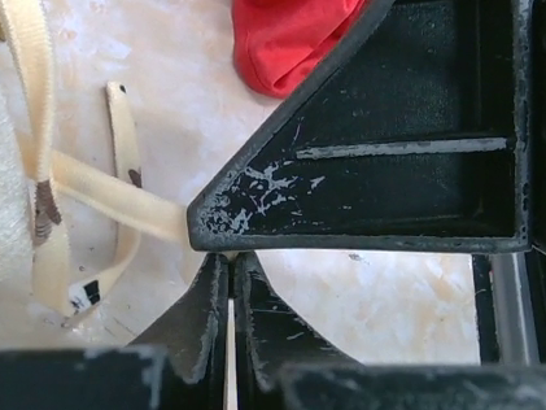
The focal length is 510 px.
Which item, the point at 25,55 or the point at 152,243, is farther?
the point at 152,243

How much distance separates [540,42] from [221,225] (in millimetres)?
80

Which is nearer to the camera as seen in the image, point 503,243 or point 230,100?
point 503,243

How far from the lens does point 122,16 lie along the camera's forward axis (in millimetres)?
284

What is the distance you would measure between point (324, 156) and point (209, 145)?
0.16 meters

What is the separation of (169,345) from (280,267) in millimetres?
183

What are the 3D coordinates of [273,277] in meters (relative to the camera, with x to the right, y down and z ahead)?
(0.000, 0.036, 0.257)

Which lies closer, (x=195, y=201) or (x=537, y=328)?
(x=195, y=201)

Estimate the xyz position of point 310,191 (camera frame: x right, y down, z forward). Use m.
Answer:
(0.009, -0.003, 0.126)

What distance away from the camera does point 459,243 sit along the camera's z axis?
0.387ft

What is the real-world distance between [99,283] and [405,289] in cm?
16.9

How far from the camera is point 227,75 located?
0.30 metres

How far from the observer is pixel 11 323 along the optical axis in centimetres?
19.2

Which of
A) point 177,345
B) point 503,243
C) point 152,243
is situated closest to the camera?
point 177,345

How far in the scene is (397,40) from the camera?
118 mm

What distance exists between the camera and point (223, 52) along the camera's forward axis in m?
0.31

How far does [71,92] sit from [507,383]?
0.831ft

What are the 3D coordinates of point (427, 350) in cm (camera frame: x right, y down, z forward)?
(8.3, 7.9, 28.1)

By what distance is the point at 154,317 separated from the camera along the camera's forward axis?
0.22 m

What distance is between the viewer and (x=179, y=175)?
256 mm

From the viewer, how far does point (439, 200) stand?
12.5 centimetres

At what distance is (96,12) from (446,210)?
235mm

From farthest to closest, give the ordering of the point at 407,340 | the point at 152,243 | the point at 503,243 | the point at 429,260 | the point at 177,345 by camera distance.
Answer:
the point at 429,260
the point at 407,340
the point at 152,243
the point at 503,243
the point at 177,345
